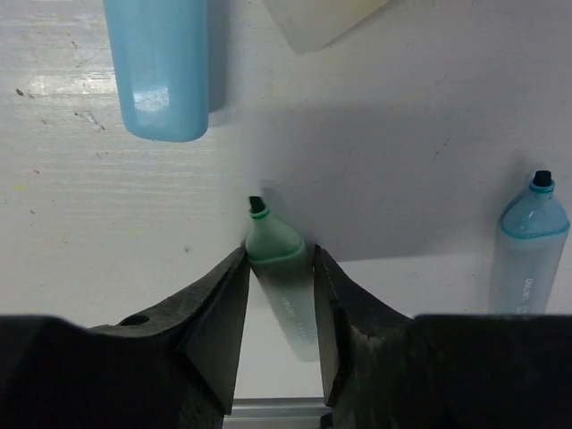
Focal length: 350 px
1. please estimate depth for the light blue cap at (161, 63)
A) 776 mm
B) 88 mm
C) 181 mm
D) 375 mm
B)
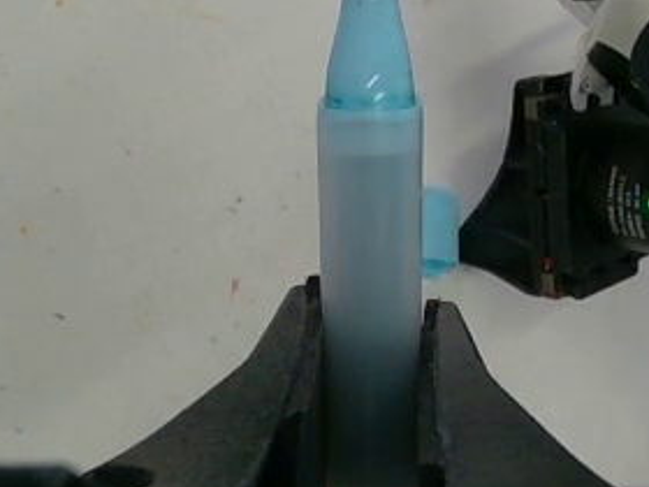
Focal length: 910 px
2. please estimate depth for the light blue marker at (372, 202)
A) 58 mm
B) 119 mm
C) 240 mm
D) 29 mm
B)
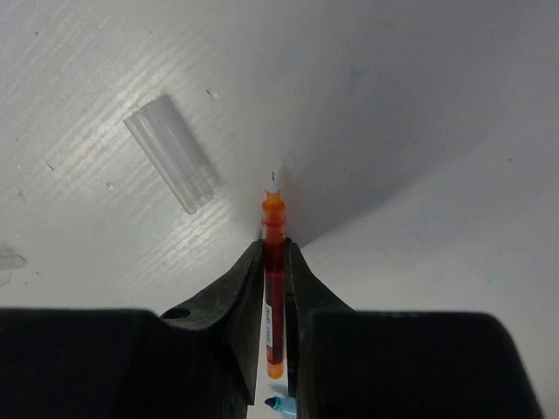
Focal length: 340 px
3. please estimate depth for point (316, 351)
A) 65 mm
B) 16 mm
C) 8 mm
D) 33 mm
D)
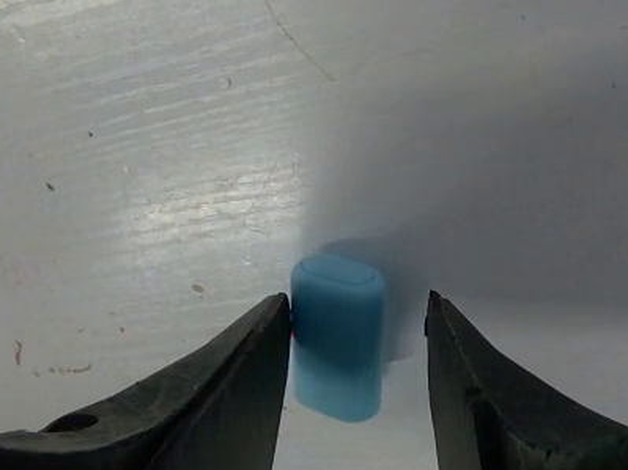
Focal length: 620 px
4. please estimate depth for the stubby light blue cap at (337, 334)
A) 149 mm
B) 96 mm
A)
